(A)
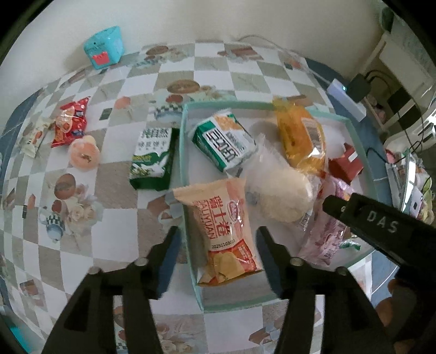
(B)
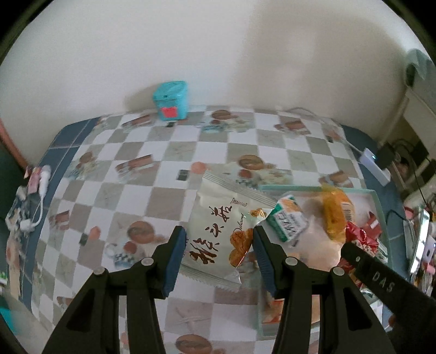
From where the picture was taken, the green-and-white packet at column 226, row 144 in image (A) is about 6.8 in away.
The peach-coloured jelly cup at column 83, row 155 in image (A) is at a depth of 6.2 in.
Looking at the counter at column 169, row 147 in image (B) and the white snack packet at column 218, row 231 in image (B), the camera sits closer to the white snack packet.
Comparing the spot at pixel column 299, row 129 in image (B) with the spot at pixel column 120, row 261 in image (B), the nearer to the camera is the spot at pixel column 120, row 261 in image (B).
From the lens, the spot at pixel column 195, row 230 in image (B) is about 4.7 in away.
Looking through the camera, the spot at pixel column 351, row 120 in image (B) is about 15.7 in away.
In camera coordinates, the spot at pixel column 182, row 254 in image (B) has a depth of 4.0 in.
